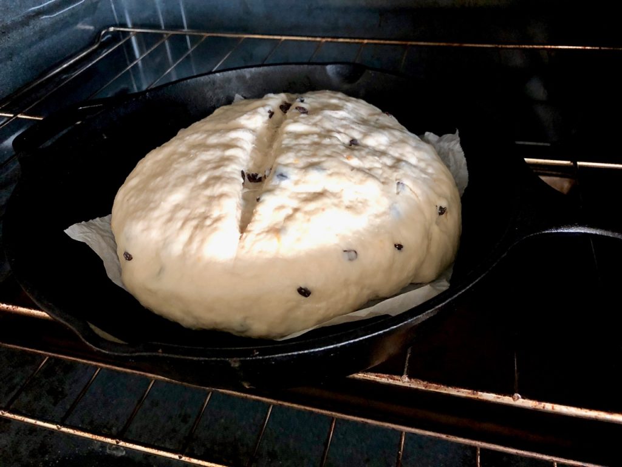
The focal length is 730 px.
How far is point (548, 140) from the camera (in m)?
0.604
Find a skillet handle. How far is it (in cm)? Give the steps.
Pixel: (54, 126)
Endpoints: (13, 149), (105, 101)
Apparent size = √((105 − 13)² + (149 − 101)²) = 104 px
Physical size ≈ 6.7 cm
Distance from the camera = focal length × physical size / apparent size = 730 × 6.7 / 104 = 47.0 cm
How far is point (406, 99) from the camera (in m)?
0.526
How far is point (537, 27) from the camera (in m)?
0.541
